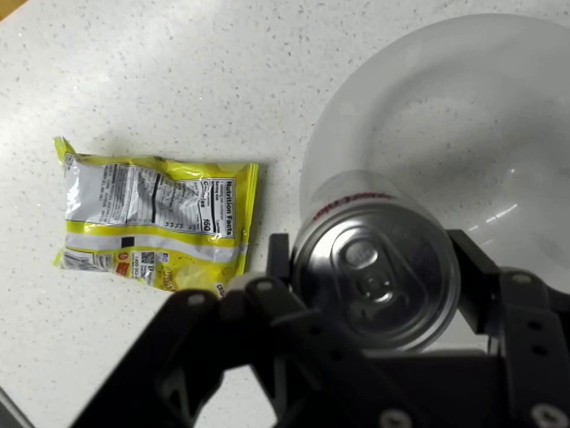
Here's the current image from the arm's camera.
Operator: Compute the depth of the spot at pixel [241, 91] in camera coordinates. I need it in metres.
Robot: 0.334 m.
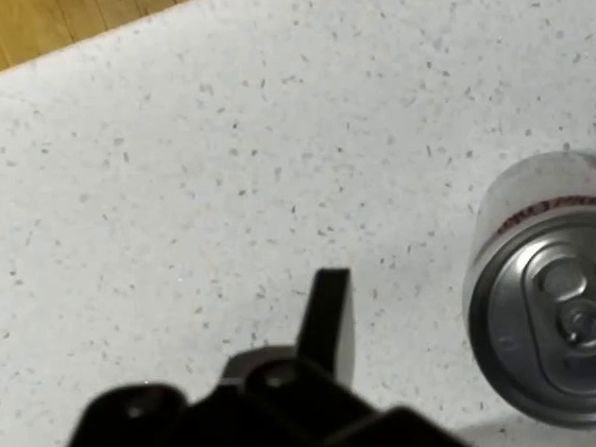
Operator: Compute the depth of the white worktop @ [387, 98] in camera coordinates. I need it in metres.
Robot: 0.282 m.
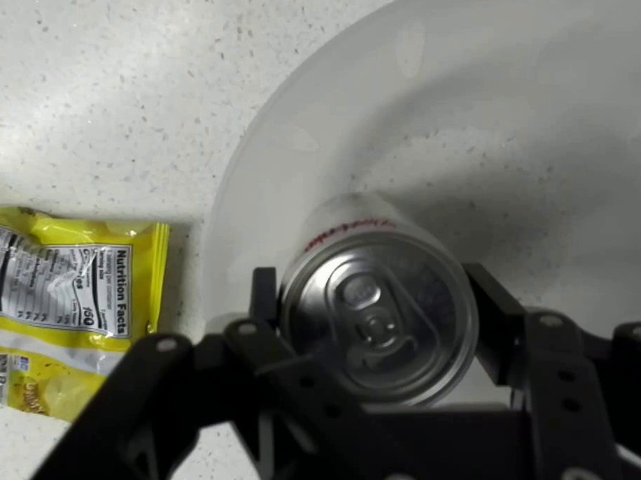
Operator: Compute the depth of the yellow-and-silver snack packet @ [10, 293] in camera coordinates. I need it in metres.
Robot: 0.223 m.
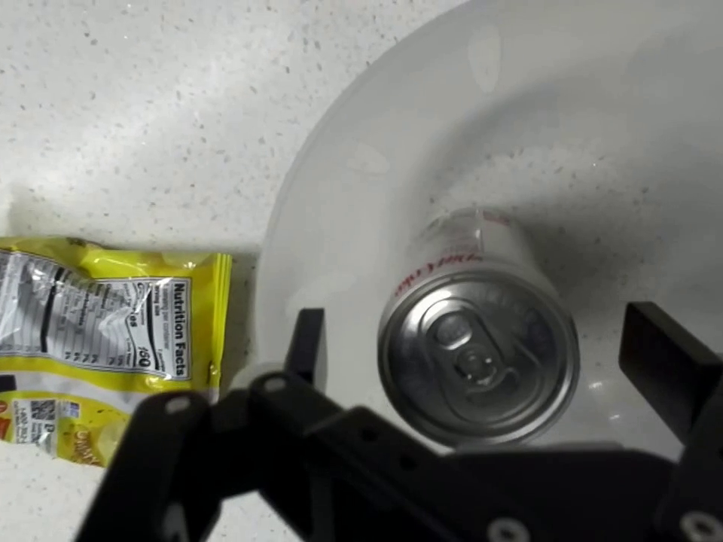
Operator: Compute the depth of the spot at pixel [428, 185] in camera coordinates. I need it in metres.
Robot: 0.243 m.
